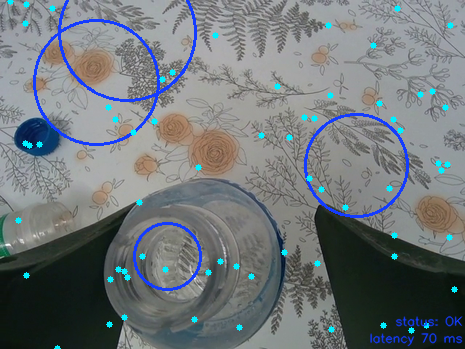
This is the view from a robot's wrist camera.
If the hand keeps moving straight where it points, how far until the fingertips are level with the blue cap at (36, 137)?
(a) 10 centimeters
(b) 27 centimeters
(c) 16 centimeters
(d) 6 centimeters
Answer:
(a)
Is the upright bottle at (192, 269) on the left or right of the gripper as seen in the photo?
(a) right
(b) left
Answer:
(b)
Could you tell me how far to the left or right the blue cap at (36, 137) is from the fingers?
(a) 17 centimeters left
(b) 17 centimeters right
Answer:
(a)
